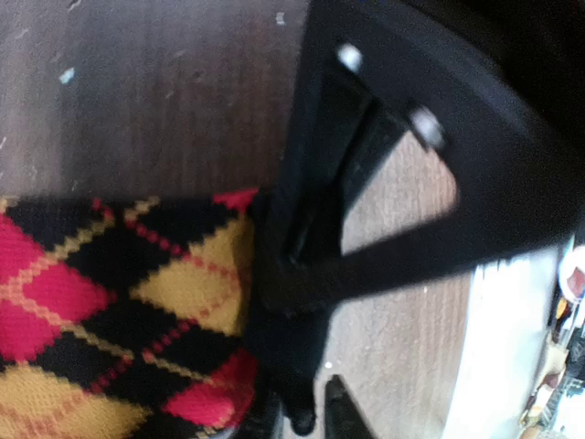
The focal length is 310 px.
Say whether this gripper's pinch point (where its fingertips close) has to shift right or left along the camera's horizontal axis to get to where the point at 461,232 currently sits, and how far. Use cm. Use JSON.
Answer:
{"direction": "right", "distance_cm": 2.0}

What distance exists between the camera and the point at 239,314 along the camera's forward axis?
0.275ft

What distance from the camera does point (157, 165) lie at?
73 millimetres

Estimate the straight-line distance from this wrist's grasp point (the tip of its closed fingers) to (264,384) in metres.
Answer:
0.017

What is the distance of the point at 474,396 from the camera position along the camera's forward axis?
8.47 inches

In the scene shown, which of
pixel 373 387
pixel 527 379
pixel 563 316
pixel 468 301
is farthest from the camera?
pixel 563 316

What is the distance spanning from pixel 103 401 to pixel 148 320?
0.093 ft

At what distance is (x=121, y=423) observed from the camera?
0.065 meters

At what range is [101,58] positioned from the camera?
2.38 inches

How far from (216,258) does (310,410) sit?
0.168ft

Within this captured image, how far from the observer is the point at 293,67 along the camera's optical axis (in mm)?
92

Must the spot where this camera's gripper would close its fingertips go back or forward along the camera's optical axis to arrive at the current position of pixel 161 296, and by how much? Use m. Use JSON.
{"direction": "back", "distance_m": 0.021}

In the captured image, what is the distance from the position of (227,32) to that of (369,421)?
0.114m

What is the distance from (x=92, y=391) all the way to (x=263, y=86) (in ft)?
0.332

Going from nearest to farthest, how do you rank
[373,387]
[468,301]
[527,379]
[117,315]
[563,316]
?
[117,315]
[373,387]
[468,301]
[527,379]
[563,316]

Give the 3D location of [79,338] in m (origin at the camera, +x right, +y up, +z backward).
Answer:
(-0.056, -0.028, -0.060)

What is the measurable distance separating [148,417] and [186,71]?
9.9 cm

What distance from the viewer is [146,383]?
0.070 metres

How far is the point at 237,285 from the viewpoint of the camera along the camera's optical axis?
0.083 metres

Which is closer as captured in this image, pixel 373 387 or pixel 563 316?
pixel 373 387

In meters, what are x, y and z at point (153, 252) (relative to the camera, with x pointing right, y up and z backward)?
(-0.037, -0.006, -0.071)

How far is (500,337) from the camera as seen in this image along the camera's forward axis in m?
0.225

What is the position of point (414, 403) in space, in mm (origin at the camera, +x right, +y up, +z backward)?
(69, -106, -157)

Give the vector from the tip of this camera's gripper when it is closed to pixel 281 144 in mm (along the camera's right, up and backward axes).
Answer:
(-7, 79, 0)

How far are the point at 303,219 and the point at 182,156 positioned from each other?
0.120 feet

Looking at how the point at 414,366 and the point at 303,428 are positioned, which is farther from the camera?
the point at 414,366
